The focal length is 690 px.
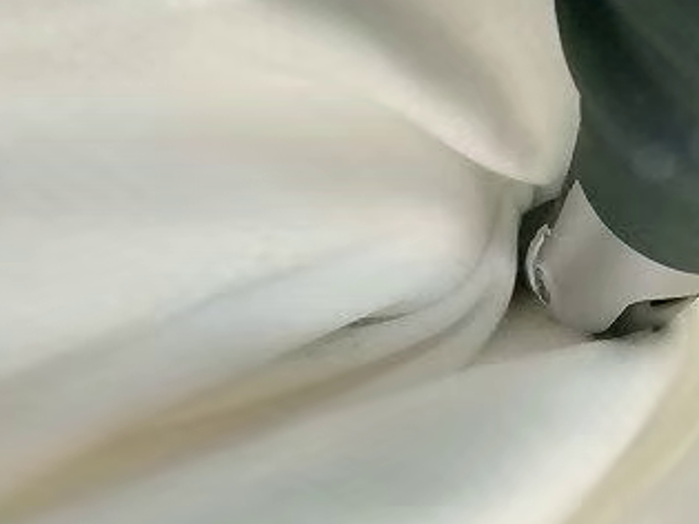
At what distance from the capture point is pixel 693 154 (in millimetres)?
60

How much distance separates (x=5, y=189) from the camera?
88mm

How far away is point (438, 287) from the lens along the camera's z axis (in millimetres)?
84

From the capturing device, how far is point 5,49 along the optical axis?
82 mm
